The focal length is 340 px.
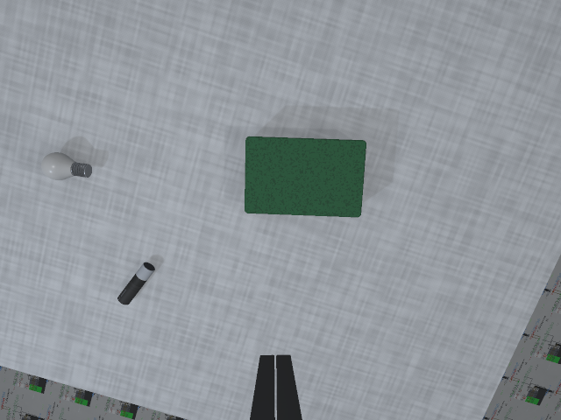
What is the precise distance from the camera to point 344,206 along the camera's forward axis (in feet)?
1.05

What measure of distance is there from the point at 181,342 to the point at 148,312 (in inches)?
2.00

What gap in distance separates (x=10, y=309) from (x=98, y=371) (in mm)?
121

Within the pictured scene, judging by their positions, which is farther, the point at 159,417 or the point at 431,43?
the point at 159,417

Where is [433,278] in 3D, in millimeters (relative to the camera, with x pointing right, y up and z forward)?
(166, -75, 369)

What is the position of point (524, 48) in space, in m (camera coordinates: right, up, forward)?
(0.236, 0.157, 0.328)

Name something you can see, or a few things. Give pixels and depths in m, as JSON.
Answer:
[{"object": "sponge", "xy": [304, 176], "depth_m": 0.316}, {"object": "battery", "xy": [136, 283], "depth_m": 0.361}, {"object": "bulb", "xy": [63, 167], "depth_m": 0.332}]

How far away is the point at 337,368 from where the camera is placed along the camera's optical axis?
1.276 feet

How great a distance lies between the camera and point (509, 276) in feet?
1.20

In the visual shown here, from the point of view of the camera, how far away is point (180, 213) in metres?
0.36

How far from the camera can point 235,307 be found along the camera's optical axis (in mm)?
379

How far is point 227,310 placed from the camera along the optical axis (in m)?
0.38

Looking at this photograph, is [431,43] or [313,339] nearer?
[431,43]

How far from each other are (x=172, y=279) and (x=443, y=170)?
0.31 metres

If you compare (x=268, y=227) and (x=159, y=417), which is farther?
(x=159, y=417)

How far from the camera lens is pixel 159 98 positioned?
342mm

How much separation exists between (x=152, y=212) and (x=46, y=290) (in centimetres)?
15.5

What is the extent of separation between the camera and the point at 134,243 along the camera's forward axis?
0.37 m
